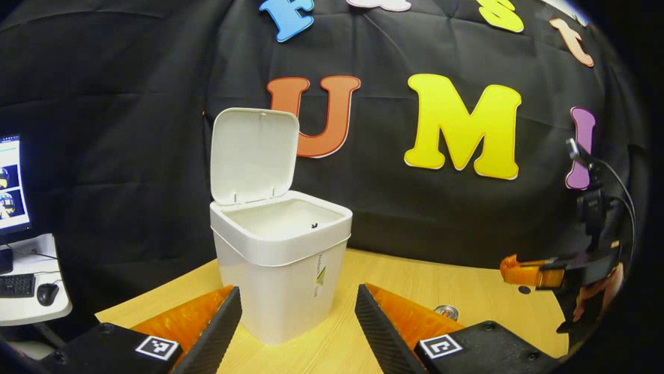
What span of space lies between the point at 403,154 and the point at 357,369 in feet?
1.933

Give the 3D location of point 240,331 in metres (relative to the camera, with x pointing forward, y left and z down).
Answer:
(0.384, 0.178, 0.342)

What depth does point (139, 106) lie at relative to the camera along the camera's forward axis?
1.899 feet

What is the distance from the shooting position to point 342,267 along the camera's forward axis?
0.682 metres

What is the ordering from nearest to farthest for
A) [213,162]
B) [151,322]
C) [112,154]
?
[151,322], [213,162], [112,154]

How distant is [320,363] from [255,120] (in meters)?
0.529

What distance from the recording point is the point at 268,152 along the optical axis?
0.456m

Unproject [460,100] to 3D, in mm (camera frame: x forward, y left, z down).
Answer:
(550, -359, -267)

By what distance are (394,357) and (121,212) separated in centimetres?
93.6

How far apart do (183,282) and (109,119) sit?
0.647 m

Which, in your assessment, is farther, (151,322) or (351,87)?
(351,87)

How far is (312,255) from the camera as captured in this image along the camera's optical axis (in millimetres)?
346

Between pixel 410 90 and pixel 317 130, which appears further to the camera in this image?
pixel 317 130

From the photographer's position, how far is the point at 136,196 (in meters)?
0.647

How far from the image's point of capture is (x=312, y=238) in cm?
33.6

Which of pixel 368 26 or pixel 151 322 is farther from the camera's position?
pixel 368 26

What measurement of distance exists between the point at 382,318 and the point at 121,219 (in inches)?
36.56

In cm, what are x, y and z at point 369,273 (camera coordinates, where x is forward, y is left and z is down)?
(65.6, -11.5, 28.7)

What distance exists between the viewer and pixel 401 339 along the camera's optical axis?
3.21 inches

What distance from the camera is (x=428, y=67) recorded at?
22.14 inches

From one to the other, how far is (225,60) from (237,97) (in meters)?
0.207

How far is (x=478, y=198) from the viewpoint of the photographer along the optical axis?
593 millimetres

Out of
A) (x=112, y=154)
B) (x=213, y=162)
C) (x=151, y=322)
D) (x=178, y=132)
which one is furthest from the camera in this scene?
(x=178, y=132)
